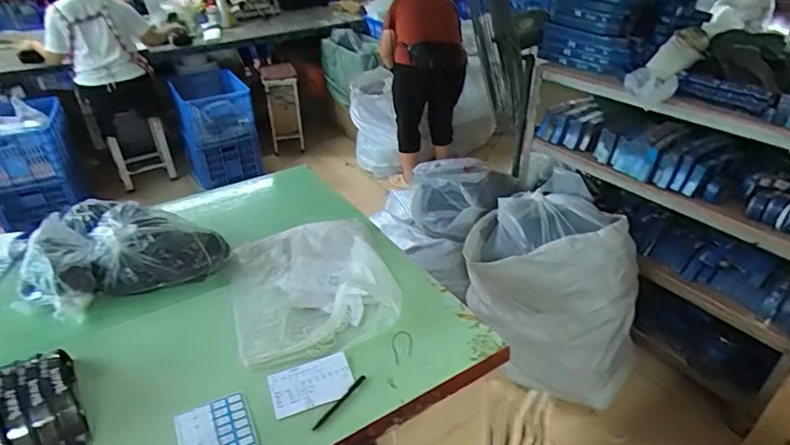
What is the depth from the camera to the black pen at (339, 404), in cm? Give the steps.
Opposite edges: (364, 375), (312, 430)
True size parallel to the image plane ≈ 14.3 cm
Size in the image = √((364 − 312)² + (430 − 375)²) = 76 px
Focal length ≈ 480 px
Depth = focal length × true size ÷ size in the image = 480 × 14.3 ÷ 76 = 90.3 cm
